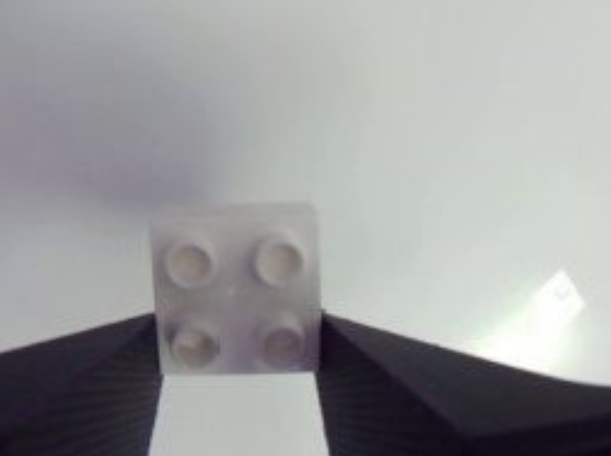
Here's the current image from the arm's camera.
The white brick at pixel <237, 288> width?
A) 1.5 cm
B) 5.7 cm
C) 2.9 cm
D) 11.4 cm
C
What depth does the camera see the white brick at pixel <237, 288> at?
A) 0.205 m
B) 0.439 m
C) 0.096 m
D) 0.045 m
C
